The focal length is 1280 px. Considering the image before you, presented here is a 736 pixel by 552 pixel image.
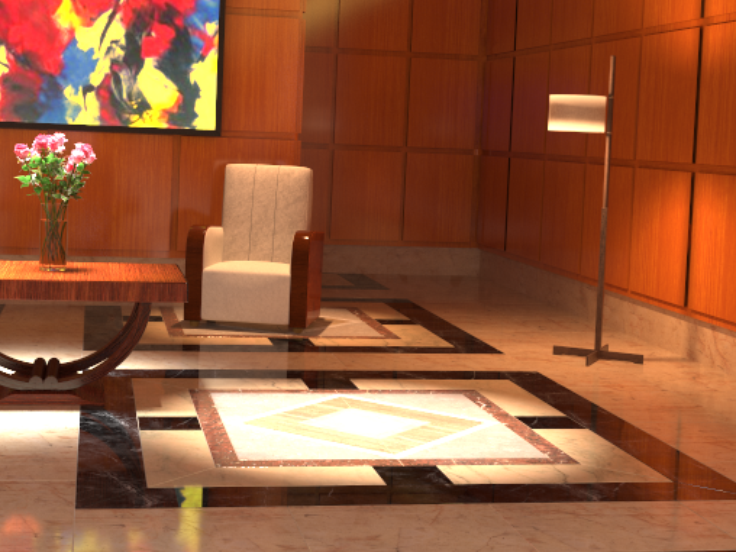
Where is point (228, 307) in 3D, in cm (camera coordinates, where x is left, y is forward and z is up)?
(82, 752, -19)

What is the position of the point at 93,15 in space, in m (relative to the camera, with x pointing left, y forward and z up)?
(1.74, 8.01, 1.65)

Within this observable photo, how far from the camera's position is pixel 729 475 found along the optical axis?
472 cm

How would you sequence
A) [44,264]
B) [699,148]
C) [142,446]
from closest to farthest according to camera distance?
[142,446] < [44,264] < [699,148]

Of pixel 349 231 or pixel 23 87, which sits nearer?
pixel 23 87

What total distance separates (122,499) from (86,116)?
14.7 feet

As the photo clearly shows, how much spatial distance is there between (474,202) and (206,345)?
179 inches

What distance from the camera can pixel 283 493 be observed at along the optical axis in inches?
166

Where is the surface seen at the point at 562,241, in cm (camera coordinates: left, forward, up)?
(-137, 906, 25)

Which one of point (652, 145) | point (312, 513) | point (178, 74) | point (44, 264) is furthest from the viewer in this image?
point (178, 74)

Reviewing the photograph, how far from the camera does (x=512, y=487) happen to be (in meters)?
4.43

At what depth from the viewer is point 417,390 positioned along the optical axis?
602 centimetres

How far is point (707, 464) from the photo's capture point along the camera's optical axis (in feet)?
16.0

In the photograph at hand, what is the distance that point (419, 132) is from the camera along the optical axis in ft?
35.6

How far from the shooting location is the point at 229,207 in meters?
7.92

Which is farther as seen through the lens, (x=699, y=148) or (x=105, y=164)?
(x=105, y=164)

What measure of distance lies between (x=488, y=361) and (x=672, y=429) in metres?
1.59

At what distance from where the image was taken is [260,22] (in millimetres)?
8291

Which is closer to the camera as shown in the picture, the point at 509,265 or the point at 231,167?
the point at 231,167

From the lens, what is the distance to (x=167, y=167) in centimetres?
828

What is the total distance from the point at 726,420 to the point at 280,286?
2.81 metres

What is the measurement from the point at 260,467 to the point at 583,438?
1.41 meters

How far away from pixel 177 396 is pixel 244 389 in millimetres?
354
